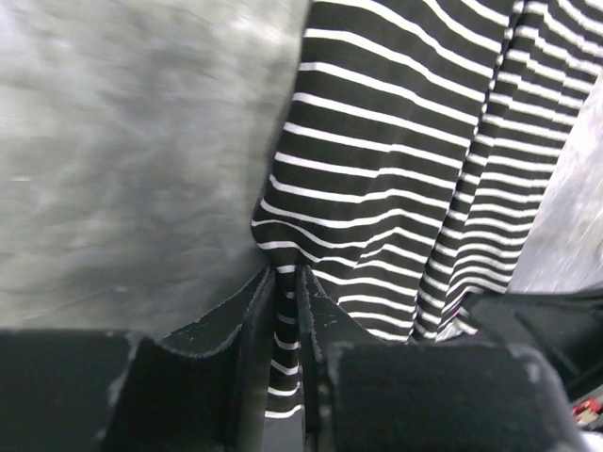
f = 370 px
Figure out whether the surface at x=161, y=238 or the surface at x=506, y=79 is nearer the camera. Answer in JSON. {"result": "surface at x=161, y=238"}
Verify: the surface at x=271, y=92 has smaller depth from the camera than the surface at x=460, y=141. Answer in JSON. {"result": true}
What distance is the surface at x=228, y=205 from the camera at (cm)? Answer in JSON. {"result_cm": 12.7}
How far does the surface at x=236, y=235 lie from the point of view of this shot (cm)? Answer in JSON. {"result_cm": 13.5}
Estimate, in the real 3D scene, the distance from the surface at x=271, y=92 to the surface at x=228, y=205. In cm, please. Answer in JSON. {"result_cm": 4.0}
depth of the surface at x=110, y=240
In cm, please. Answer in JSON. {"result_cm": 11.0}
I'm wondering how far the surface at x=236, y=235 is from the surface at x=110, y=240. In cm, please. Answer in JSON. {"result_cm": 4.2}
